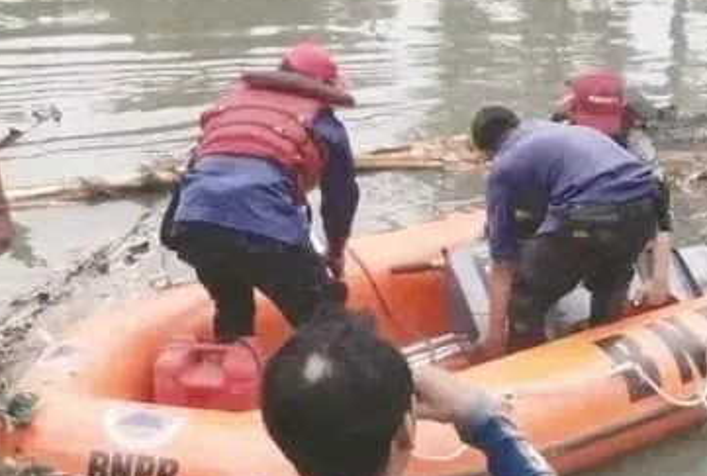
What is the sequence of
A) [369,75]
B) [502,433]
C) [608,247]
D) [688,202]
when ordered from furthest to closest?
[369,75]
[688,202]
[608,247]
[502,433]

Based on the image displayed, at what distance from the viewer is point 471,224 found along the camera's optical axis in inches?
246

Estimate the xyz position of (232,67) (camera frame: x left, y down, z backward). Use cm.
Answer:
(74, -103, -998)

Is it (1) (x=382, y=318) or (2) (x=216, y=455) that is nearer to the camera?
(2) (x=216, y=455)

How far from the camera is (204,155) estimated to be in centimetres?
495

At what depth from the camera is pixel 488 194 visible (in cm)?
547

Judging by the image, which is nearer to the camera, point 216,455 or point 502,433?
point 502,433

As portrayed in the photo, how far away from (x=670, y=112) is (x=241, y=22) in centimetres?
359

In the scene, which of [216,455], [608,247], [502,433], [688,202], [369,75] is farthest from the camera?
[369,75]

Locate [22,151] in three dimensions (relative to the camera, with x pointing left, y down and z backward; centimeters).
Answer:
(171, -44, -850)

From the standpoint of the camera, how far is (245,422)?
4590 mm

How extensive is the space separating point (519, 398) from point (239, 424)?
87cm

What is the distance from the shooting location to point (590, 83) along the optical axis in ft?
19.8

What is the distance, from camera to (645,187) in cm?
535

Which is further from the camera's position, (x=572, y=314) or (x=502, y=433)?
(x=572, y=314)

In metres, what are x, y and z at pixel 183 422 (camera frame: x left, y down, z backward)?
(0.47, 0.51, -4.59)

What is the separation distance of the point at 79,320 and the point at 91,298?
0.35 m

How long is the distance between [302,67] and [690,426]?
1.69 metres

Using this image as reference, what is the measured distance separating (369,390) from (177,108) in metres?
7.21

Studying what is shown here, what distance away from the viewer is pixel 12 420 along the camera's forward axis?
4.63 meters

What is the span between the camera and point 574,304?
5775 millimetres

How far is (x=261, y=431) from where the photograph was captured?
4528 mm

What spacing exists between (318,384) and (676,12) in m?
9.49
